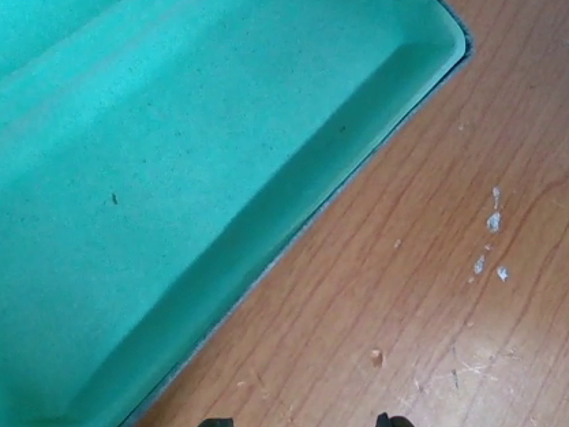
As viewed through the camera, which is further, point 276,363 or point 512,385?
point 512,385

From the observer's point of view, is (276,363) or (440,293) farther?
(440,293)

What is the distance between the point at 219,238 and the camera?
13.6cm

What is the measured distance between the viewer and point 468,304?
159 mm

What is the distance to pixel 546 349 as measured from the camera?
16.5cm

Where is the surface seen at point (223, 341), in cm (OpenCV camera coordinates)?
(-1.5, 3.2, 13.2)

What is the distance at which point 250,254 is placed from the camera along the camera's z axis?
0.128 m

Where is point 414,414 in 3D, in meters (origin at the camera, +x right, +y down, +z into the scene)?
(0.036, 0.056, 0.145)

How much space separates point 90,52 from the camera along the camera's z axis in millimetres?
129

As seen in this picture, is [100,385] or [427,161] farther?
[427,161]

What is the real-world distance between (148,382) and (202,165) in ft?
0.183

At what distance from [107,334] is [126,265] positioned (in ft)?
0.055

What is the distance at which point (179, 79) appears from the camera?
0.142 metres

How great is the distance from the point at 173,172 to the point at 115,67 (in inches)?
1.14

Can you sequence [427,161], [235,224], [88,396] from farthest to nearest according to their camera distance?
[427,161] → [235,224] → [88,396]

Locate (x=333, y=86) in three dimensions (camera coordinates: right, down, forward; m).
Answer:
(0.014, -0.037, 0.158)

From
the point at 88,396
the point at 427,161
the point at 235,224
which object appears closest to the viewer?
the point at 88,396

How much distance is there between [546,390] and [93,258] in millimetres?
140

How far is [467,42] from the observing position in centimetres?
15.8

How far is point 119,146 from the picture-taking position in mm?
133

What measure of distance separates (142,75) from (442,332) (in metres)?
0.109

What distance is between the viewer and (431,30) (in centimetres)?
16.0

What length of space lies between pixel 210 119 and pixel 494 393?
0.376 feet
